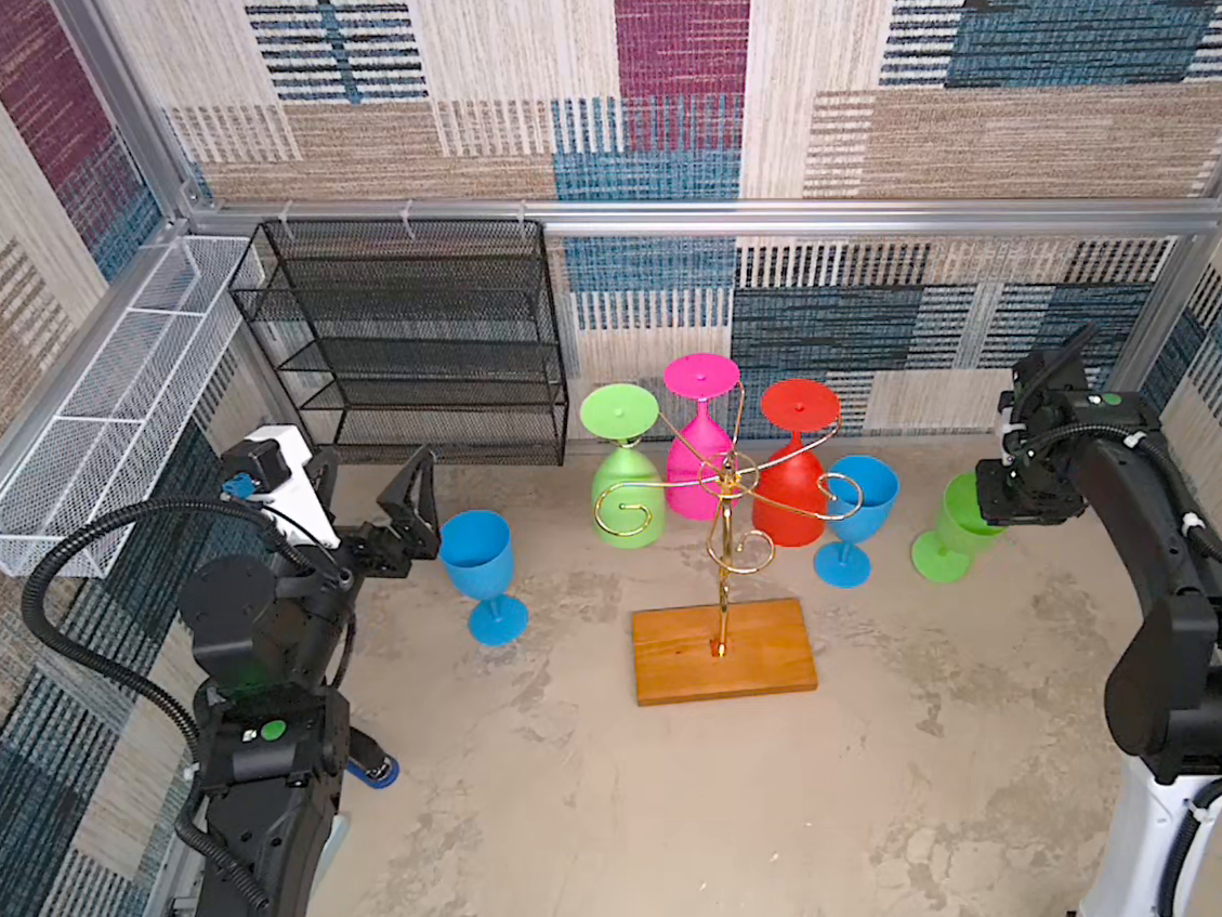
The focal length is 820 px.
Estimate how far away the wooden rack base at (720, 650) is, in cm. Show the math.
Opposite edges: (631, 658), (810, 641)
Real size ≈ 22.0 cm
Size in pixels = √((810 − 631)² + (658 − 641)²) = 180 px
Depth = focal length × real size ÷ size in pixels = 820 × 22.0 ÷ 180 = 100.2 cm
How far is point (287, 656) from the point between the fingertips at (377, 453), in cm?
20.1
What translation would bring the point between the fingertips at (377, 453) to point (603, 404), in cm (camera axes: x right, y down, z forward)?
17.8, -5.8, 11.7
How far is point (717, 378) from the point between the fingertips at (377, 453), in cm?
33.0
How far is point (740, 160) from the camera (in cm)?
92.6
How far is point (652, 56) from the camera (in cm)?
83.9
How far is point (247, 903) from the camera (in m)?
0.455
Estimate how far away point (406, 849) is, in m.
0.864
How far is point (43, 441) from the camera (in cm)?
70.2
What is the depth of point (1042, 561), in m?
1.072
